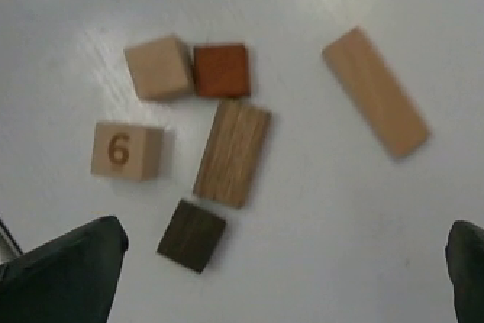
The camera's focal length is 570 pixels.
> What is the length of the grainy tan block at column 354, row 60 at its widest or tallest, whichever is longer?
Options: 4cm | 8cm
8cm
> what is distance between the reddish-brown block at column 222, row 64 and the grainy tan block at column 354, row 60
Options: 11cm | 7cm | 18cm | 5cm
7cm
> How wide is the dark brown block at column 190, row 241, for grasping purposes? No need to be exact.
3cm
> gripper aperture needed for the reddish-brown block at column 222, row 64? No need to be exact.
3cm
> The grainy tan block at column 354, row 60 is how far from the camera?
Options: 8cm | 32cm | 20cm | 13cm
32cm
